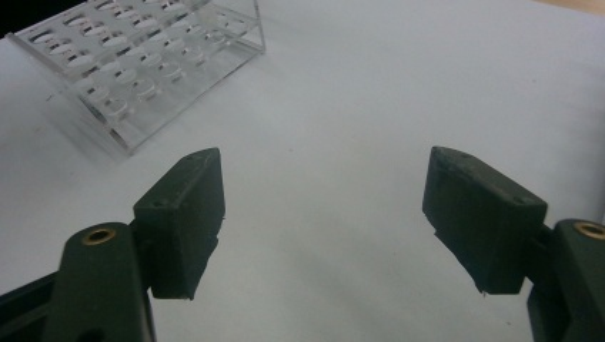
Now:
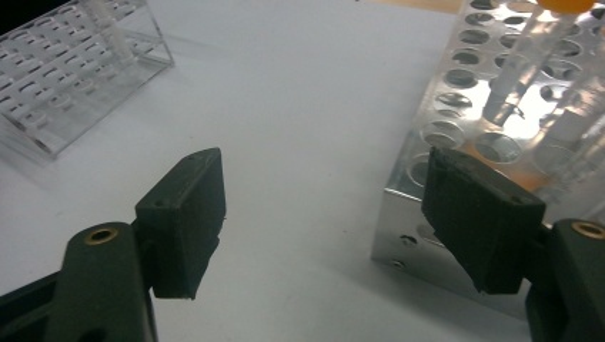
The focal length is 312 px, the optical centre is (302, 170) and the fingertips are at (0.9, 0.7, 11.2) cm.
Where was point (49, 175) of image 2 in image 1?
[124, 172]
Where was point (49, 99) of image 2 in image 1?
[130, 83]
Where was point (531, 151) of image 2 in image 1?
out of view
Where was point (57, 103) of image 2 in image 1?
[140, 90]
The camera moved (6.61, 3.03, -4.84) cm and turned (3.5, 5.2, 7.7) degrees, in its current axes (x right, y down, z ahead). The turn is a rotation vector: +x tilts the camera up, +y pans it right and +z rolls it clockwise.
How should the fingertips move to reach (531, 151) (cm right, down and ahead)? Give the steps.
Match in image 1: out of view, so can't triangulate
Depth by eye: about 13.4 cm
Right of the camera: about 10.0 cm
Down from the camera: about -0.8 cm
From the fingertips = (right, down, depth) - fingertips = (10.0, -0.8, 13.4) - (0.9, 0.7, 11.2) = (9.1, -1.5, 2.2) cm
Between the fingers? no
